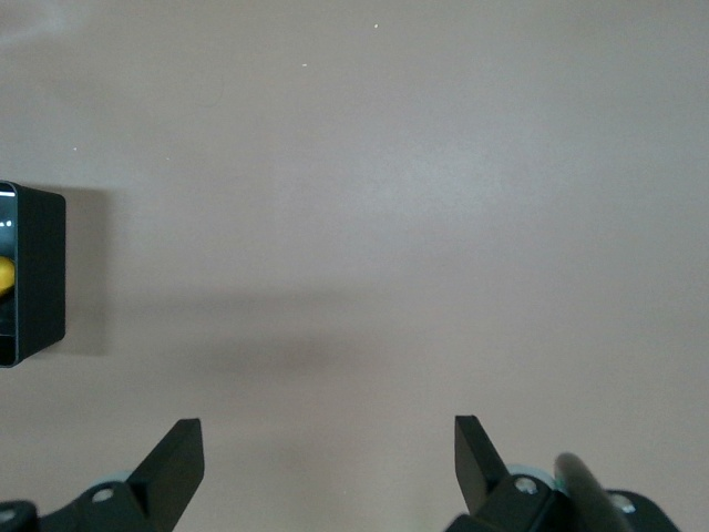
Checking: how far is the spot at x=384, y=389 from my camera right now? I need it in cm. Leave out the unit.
64.9
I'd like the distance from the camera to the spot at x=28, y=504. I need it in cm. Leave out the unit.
10.1
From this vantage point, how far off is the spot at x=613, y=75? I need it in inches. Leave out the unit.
23.5
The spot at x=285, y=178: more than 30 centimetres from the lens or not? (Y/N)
Y
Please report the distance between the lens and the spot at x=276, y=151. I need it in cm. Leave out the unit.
61.8
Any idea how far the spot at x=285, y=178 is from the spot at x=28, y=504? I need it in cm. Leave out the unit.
55.4
